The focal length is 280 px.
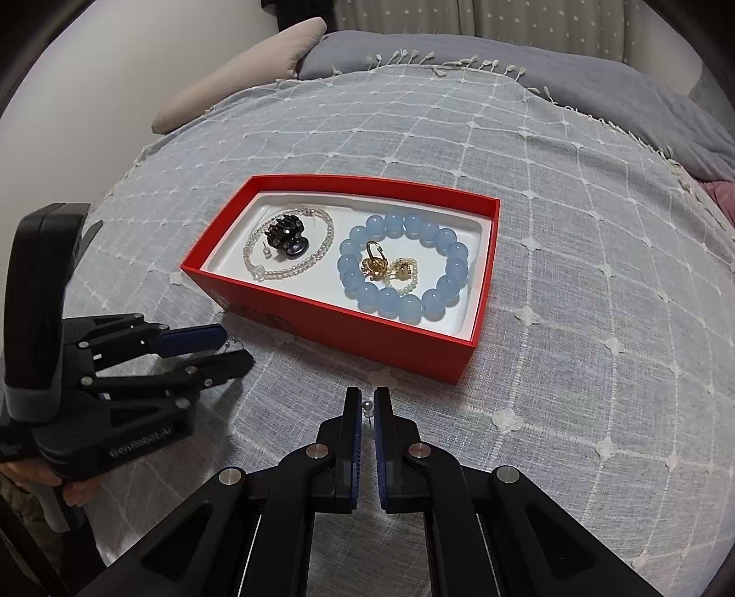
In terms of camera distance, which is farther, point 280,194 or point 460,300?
point 280,194

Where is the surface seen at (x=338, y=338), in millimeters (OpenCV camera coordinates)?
(-16, 8, 152)

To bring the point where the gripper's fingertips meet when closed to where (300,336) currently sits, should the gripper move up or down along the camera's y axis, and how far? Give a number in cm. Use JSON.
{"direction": "up", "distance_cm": 2.9}

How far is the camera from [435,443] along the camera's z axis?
0.444 feet

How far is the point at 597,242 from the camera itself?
0.182 meters

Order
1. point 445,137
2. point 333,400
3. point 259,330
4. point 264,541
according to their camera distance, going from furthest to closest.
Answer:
point 445,137
point 259,330
point 333,400
point 264,541

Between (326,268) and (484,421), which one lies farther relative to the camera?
(326,268)

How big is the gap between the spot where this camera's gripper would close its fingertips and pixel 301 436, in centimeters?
5.2

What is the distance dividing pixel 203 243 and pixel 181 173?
1.246 ft

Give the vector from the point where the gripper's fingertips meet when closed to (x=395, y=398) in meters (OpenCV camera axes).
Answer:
(0.013, 0.004, 0.022)

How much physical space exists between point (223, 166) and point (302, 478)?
43.8cm

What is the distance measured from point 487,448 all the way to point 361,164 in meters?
0.280

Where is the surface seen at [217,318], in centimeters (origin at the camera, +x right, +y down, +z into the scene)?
(-11.7, -0.5, 19.8)

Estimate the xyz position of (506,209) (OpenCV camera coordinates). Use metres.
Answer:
(0.118, -0.099, 0.211)

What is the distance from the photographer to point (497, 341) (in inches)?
6.21

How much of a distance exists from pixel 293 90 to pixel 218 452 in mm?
739

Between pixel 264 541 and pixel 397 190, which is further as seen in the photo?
pixel 397 190

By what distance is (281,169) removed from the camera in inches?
11.45

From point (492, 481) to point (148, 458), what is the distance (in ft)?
0.735

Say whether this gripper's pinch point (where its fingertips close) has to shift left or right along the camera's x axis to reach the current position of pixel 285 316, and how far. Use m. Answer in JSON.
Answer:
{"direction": "left", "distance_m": 0.047}

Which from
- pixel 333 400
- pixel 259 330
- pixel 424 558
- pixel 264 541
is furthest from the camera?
pixel 259 330

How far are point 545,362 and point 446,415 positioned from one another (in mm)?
69

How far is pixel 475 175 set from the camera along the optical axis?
9.33 inches

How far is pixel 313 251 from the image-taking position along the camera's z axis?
0.544ft

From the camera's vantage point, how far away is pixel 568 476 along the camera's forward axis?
0.111 meters

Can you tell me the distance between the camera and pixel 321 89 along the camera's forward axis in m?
0.476

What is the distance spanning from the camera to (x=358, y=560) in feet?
0.357
